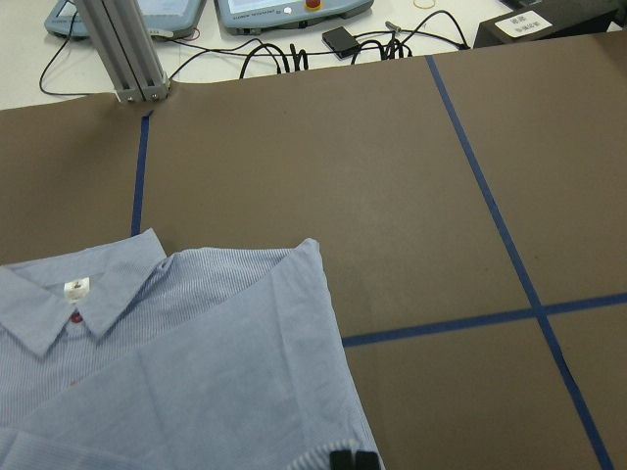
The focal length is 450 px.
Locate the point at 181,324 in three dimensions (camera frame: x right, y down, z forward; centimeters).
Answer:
(-12.9, 8.8, 44.0)

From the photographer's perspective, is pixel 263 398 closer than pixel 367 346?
Yes

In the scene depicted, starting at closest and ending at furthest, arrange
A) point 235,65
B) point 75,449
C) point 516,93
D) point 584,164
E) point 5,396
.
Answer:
point 75,449 → point 5,396 → point 584,164 → point 516,93 → point 235,65

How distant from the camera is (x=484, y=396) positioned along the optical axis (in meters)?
0.39

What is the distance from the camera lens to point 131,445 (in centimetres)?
37.8

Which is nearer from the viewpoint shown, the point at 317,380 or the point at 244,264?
the point at 317,380

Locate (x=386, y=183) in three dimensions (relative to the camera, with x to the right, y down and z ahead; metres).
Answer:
(0.083, -0.058, 0.527)

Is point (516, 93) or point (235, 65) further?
point (235, 65)

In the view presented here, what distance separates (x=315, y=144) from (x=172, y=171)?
17.8 cm

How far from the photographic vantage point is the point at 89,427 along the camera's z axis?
15.20 inches

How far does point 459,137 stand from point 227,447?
43.3 cm

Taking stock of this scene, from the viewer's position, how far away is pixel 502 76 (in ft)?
2.04

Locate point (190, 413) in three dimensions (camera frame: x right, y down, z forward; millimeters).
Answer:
(-106, 154, 387)

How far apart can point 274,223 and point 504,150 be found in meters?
0.29

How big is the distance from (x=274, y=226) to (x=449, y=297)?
198mm

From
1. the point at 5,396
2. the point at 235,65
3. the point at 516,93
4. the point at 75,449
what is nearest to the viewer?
the point at 75,449

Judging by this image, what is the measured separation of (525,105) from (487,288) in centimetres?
28.2

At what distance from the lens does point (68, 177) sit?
21.75 inches

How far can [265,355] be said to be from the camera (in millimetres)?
413

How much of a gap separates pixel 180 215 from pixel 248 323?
0.16 metres

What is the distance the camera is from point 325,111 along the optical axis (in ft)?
1.96

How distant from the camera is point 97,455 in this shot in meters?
0.37

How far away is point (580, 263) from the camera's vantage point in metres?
0.46
